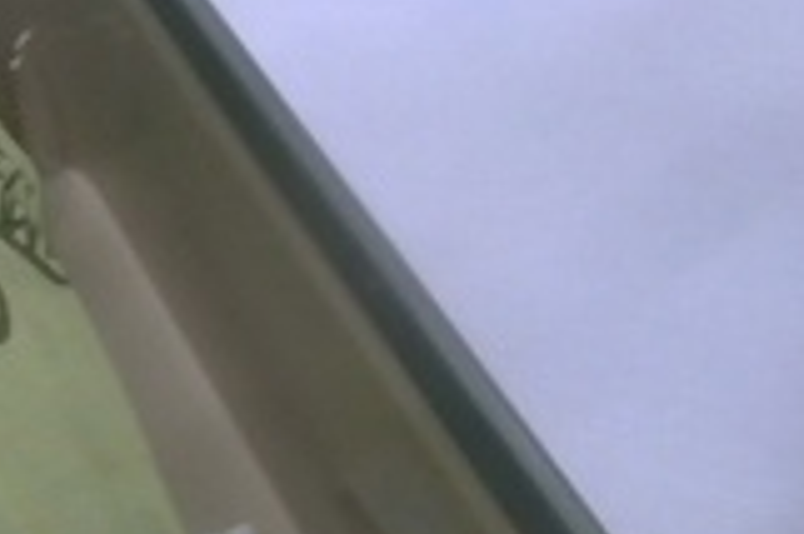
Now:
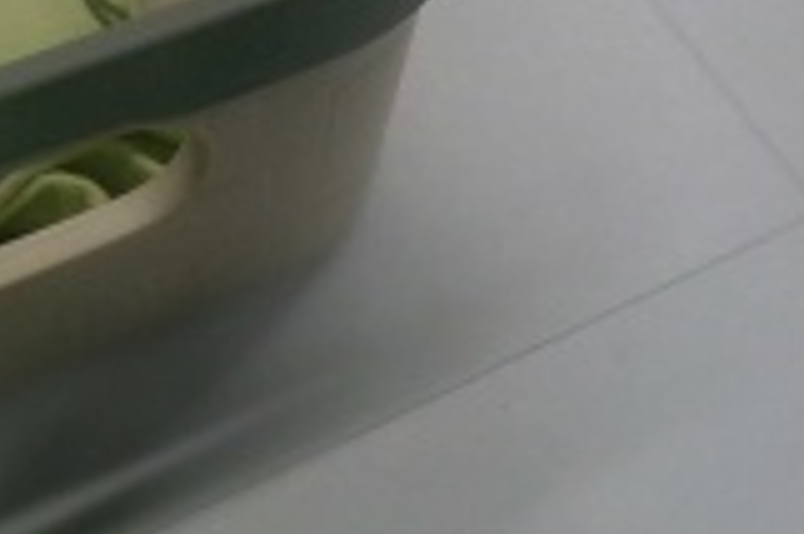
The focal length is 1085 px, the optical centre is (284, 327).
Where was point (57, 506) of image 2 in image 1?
out of view
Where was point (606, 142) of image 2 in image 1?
out of view
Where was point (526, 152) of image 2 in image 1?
out of view
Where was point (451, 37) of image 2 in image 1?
out of view
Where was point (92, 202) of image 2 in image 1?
out of view
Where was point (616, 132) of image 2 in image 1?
out of view
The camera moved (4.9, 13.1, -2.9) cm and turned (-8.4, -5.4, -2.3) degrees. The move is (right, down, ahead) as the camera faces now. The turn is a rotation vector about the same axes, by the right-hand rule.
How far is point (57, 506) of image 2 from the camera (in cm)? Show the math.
Same point in image 1: out of view, so can't triangulate
Depth: about 18.5 cm
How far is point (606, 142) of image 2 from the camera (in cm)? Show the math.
Same point in image 1: out of view, so can't triangulate
Depth: about 21.7 cm
